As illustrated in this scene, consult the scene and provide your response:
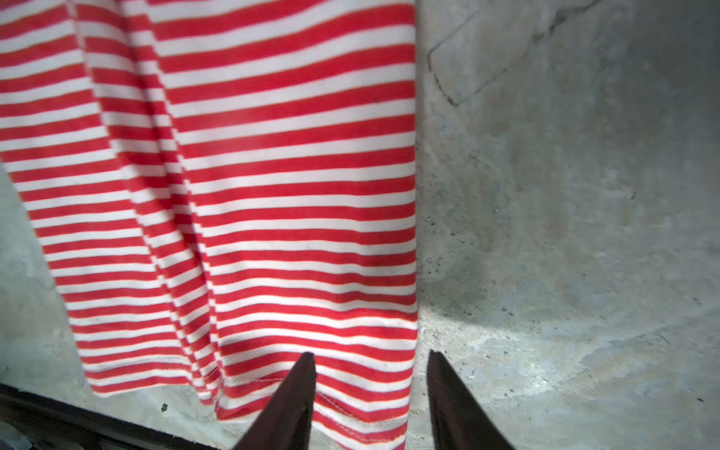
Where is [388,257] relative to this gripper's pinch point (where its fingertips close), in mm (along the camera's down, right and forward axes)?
(-38, 10, 8)

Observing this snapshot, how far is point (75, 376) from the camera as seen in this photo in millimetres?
184

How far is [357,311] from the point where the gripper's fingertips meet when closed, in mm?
23

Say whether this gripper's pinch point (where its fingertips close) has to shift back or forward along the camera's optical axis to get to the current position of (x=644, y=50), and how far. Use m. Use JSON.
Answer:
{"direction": "back", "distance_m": 0.023}

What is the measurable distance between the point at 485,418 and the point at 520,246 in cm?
5.8

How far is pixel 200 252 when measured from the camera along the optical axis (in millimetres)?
125

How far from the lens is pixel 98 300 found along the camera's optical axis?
14.4 centimetres

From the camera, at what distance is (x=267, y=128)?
9.5cm

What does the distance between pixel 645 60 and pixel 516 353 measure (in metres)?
0.11

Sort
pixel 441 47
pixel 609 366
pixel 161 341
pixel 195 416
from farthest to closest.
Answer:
pixel 195 416, pixel 161 341, pixel 609 366, pixel 441 47

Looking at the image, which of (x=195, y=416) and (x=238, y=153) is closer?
(x=238, y=153)

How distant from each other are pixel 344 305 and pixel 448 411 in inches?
2.19

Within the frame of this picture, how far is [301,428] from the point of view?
8.1 centimetres

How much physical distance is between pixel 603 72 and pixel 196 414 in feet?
0.87

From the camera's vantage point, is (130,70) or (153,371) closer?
(130,70)

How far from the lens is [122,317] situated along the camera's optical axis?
146 millimetres

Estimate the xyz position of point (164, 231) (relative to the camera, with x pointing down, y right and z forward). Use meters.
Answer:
(0.003, -0.091, 0.116)

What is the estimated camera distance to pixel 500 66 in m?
0.08

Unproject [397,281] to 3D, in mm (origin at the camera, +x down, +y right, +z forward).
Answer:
(23, 14, 106)

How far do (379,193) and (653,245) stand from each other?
0.10 m

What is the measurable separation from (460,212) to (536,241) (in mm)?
30

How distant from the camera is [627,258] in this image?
0.09 metres

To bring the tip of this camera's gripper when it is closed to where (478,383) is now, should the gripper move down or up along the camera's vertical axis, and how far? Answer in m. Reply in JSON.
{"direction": "down", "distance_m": 0.021}

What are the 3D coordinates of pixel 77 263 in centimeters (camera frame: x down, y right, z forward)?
(2.0, -15.6, 13.7)

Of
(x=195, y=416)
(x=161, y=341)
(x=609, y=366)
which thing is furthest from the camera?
(x=195, y=416)

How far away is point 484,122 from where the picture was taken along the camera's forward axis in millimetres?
86
